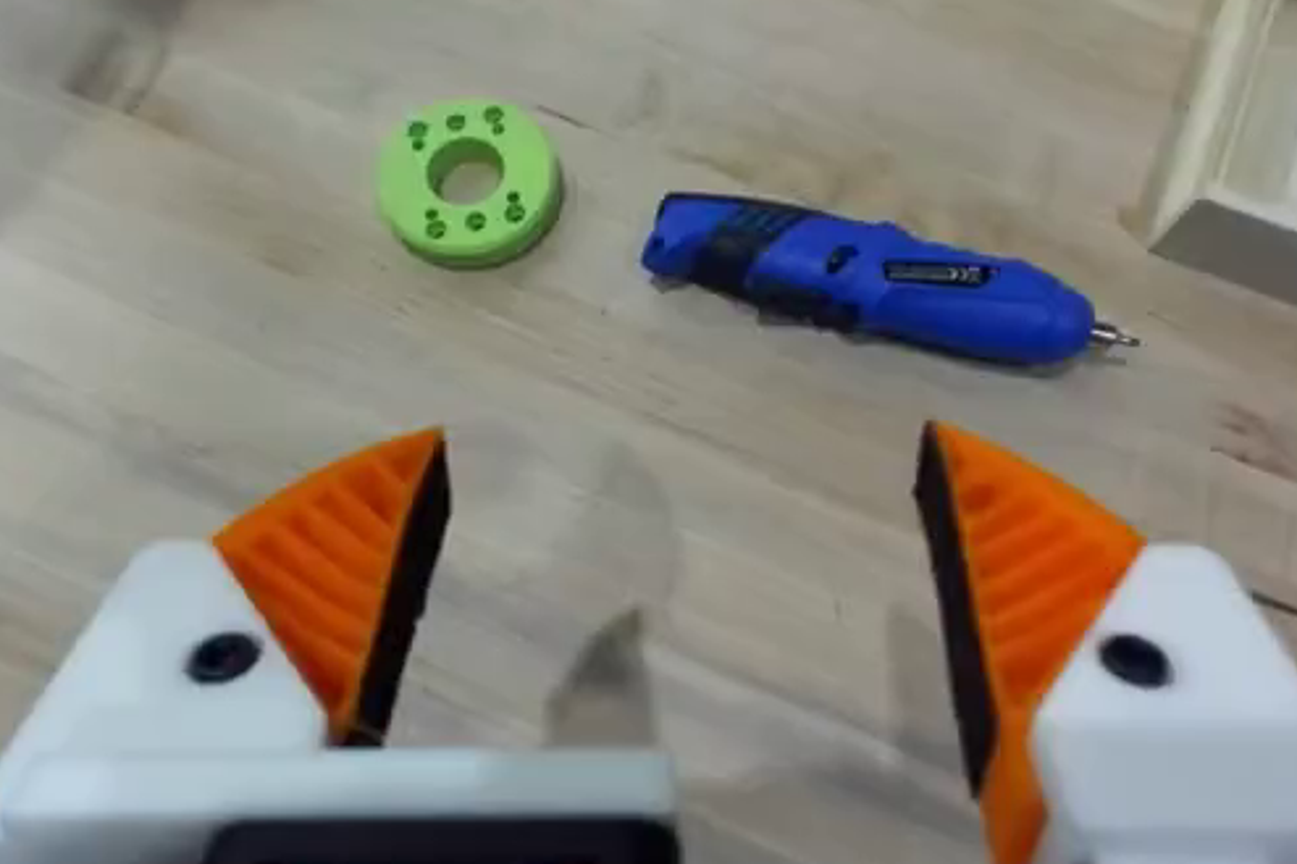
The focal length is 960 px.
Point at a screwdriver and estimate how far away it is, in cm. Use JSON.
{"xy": [870, 271], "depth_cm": 42.7}
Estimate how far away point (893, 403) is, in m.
0.452
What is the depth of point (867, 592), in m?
0.424
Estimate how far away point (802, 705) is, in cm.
40.8
